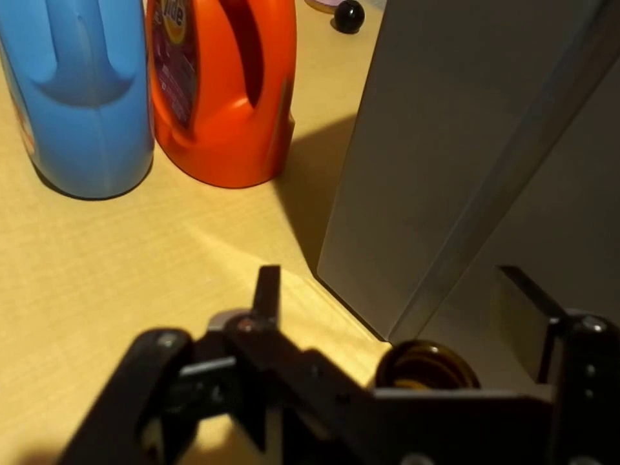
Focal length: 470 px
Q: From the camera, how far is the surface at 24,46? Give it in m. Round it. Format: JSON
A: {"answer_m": 0.32}
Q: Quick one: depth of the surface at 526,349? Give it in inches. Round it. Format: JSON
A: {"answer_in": 6}
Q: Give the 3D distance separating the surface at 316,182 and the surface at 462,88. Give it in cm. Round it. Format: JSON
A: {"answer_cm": 28}
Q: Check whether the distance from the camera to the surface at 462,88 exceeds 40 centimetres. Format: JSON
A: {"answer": false}
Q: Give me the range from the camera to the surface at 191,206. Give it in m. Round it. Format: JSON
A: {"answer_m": 0.45}
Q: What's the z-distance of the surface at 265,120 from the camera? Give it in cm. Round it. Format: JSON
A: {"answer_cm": 42}
